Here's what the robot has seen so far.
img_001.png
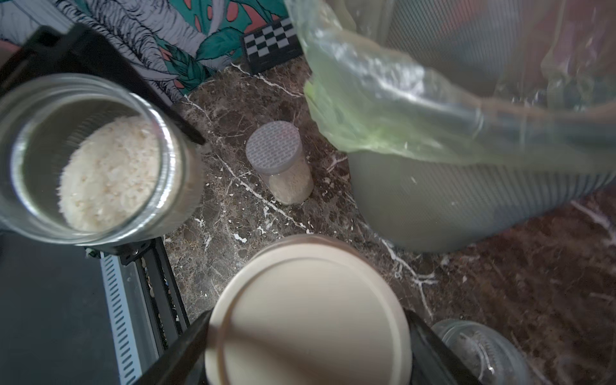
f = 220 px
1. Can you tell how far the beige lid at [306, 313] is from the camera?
Roughly 8.2 centimetres.
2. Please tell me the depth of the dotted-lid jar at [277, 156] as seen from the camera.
Roughly 30.6 centimetres.
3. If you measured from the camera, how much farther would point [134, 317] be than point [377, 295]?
Roughly 30.7 centimetres.
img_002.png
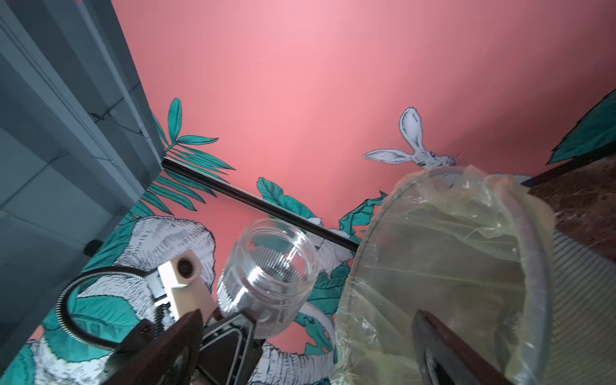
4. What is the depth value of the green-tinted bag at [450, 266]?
Roughly 35.0 centimetres.
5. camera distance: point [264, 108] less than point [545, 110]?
No.
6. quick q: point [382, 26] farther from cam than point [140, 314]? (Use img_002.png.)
No.
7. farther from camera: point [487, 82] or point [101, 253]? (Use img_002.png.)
Point [101, 253].
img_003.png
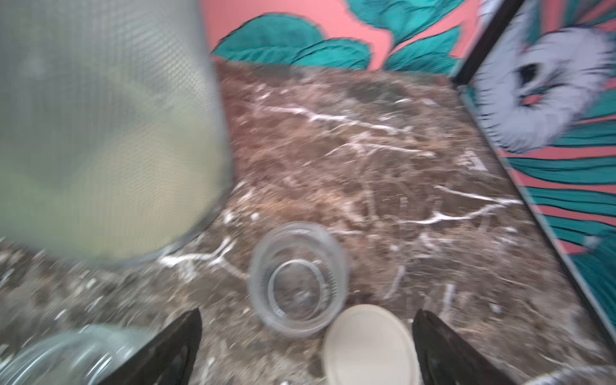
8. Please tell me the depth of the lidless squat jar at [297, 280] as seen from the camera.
Roughly 22.6 centimetres.
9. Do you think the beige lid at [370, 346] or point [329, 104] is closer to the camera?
The beige lid at [370, 346].
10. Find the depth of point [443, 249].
Roughly 25.6 centimetres.
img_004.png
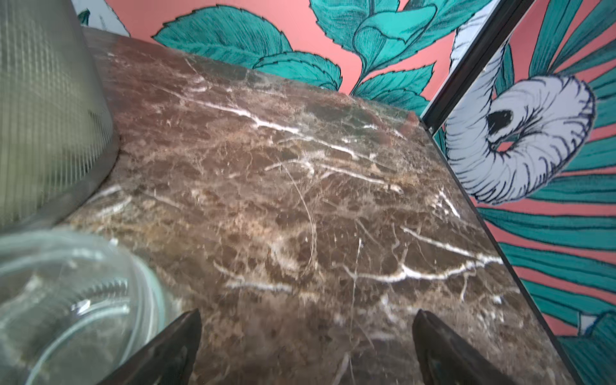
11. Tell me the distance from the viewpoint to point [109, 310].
Roughly 12.9 centimetres.
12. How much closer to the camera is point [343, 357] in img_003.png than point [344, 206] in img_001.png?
20.4 centimetres.
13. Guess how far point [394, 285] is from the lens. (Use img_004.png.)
Roughly 18.5 centimetres.
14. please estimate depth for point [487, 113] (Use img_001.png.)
Roughly 8.0 centimetres.
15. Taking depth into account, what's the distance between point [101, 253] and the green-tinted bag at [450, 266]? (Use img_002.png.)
Roughly 97.5 centimetres.
